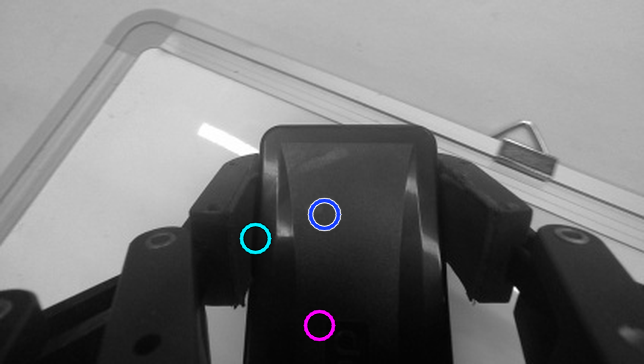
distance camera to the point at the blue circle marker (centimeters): 8.1
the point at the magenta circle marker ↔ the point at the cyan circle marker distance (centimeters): 2.5
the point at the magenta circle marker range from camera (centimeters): 7.3
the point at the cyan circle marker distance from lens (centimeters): 8.1
